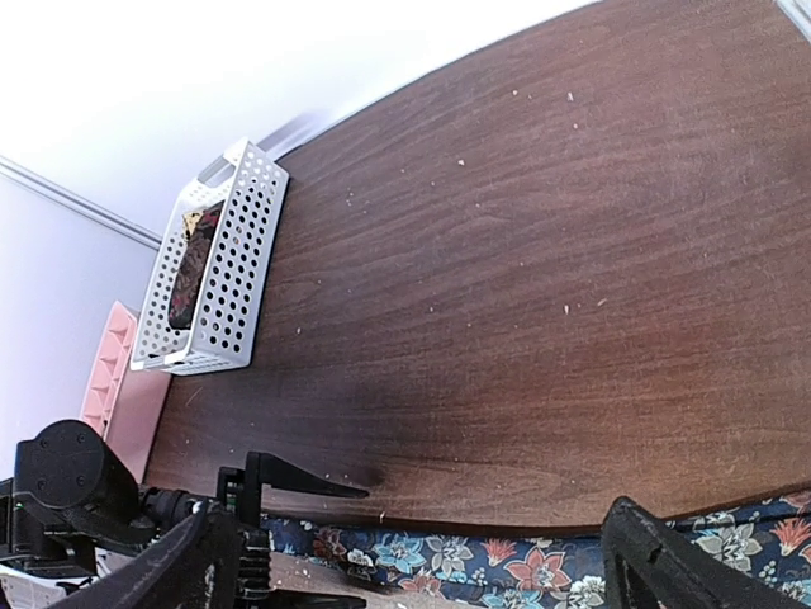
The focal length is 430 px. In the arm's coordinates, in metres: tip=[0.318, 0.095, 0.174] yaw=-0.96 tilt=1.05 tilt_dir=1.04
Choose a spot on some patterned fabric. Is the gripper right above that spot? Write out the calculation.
Patterned fabric: at (564, 563)
Where the gripper would land: (590, 508)
Error right in the picture ≈ -0.014 m
Error up in the picture ≈ -0.029 m
Picture right, in the arm's axes = (cos(yaw), sin(yaw)) = (cos(-0.96), sin(-0.96)) = (0.574, -0.819)
Picture up, in the arm's axes = (-sin(yaw), cos(yaw)) = (0.819, 0.574)
Move = error right · picture right + error up · picture up = -0.014 · (0.574, -0.819) + (-0.029) · (0.819, 0.574) = (-0.032, -0.005) m
Goal = tip + move = (0.318, 0.095) + (-0.032, -0.005) = (0.286, 0.090) m
Distance to move = √((-0.032)² + (-0.005)²) = 0.032 m
Lined up (within 0.02 m)? 0.032 ≥ 0.02, so no
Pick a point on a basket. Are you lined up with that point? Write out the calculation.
Basket: at (218, 341)
Where the gripper would land: (590, 508)
Error right in the picture ≈ -0.334 m
Error up in the picture ≈ 0.170 m
Picture right, in the arm's axes = (cos(yaw), sin(yaw)) = (cos(-0.96), sin(-0.96)) = (0.574, -0.819)
Picture up, in the arm's axes = (-sin(yaw), cos(yaw)) = (0.819, 0.574)
Move = error right · picture right + error up · picture up = -0.334 · (0.574, -0.819) + 0.170 · (0.819, 0.574) = (-0.052, 0.371) m
Goal = tip + move = (0.318, 0.095) + (-0.052, 0.371) = (0.266, 0.466) m
Distance to move = √((-0.052)² + 0.371²) = 0.375 m
Lined up (within 0.02 m)? 0.375 ≥ 0.02, so no
